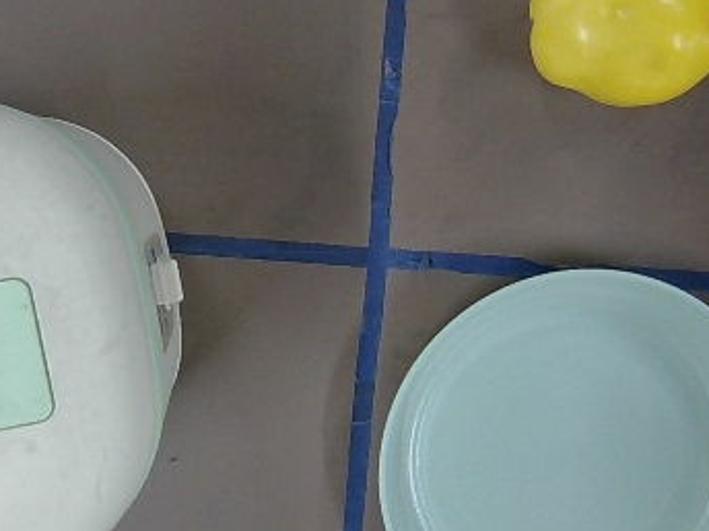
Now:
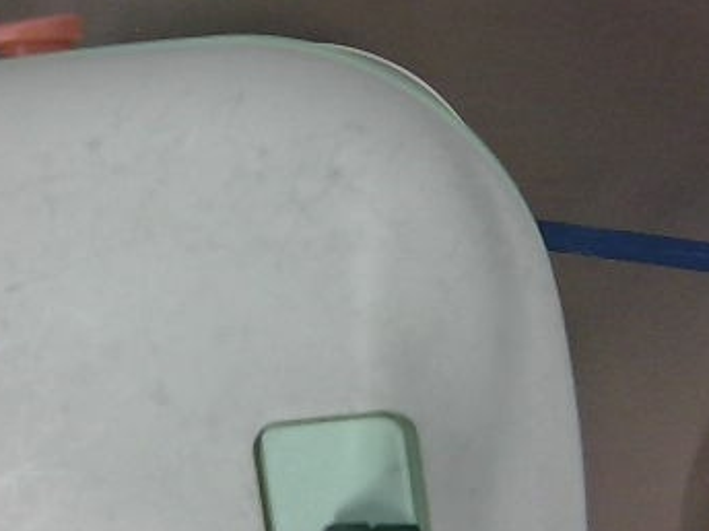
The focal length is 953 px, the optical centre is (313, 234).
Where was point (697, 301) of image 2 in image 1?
[315, 284]
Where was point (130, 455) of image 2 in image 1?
out of view
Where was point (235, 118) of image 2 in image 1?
out of view
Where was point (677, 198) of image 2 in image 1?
[294, 215]
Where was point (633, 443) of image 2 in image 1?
[285, 389]
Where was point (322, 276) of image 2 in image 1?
out of view
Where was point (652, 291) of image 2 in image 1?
[285, 279]
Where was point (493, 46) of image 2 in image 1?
[164, 119]
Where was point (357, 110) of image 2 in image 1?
out of view
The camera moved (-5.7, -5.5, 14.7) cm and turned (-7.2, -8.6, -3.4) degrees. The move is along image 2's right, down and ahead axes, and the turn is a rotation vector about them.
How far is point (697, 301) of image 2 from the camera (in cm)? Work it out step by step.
Same point in image 1: (315, 284)
Lens distortion: small
Corrected for the turn = (315, 284) rotated by (7.2, 8.6, 3.4) degrees = (460, 168)
Shift in x = 460 − 697 = -237 px
Pixels from centre = 460 − 313 = 147 px
Depth = (focal length × move right − pixels from centre × move ahead) / shift = (953 × (-5.7) − 147 × 14.7) / (-237) = (-5432.1 − 2160.9) / (-237) = -7593 / (-237) = 32.0 cm
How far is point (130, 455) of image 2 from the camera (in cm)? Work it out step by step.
Same point in image 1: out of view, so can't triangulate
Depth by eye ≈ 15.2 cm
